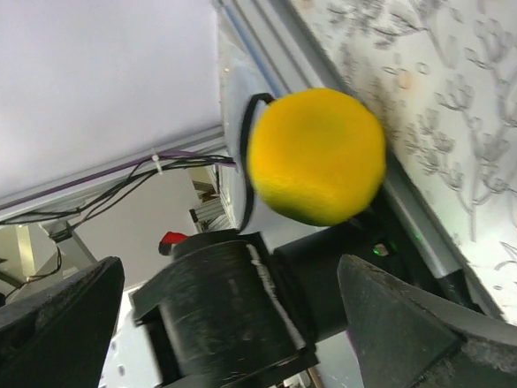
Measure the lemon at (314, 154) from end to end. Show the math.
Actual size ≈ 6.9 cm
Edges: (253, 131), (382, 180)
Size in the image = √((382 − 253)² + (180 − 131)²) = 138 px
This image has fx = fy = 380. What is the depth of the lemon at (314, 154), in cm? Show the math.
Distance from the camera = focal length × actual size ÷ size in the image = 380 × 6.9 ÷ 138 = 19.0 cm
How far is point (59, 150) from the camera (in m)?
0.502
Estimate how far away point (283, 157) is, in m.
0.189
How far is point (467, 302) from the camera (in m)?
0.190
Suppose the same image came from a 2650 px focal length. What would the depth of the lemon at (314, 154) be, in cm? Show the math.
Distance from the camera = focal length × actual size ÷ size in the image = 2650 × 6.9 ÷ 138 = 132.5 cm
